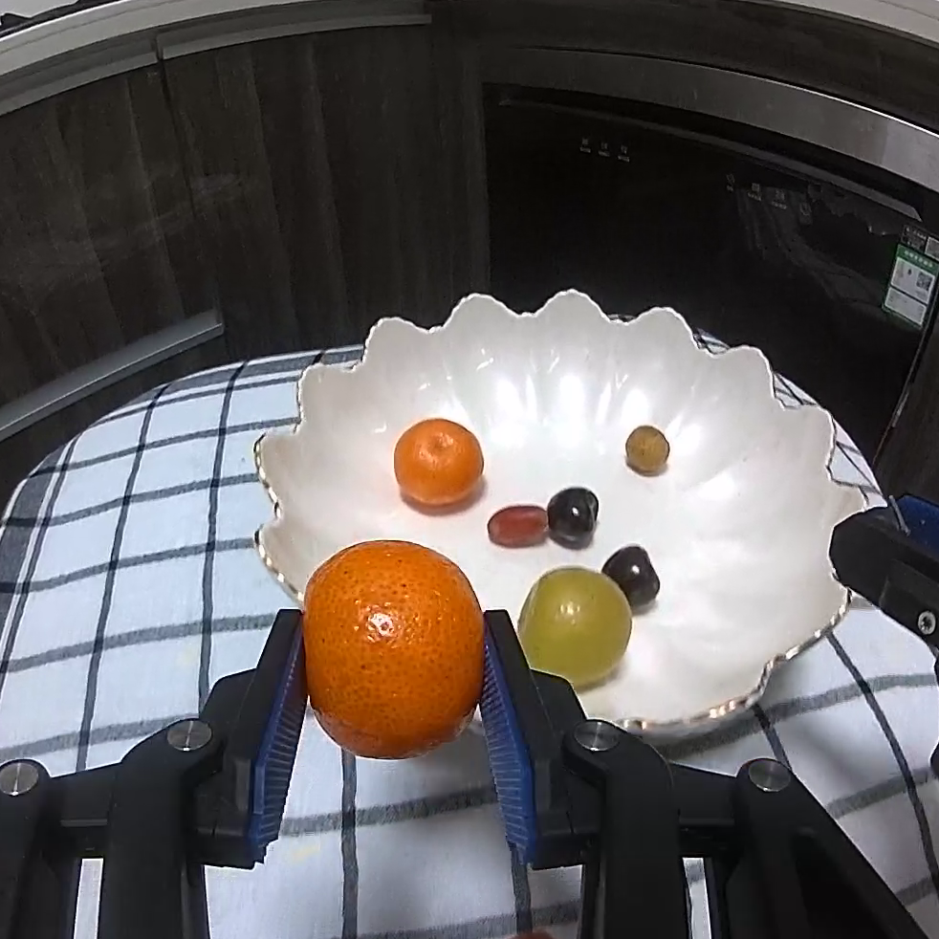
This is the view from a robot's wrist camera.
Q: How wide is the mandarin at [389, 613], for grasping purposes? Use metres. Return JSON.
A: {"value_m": 0.033}
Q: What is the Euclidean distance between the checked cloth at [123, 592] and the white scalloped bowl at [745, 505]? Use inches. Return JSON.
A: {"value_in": 13.3}
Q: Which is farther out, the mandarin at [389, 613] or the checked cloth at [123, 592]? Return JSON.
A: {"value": "checked cloth"}
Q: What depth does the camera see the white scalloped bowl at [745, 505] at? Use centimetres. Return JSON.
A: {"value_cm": 27.4}
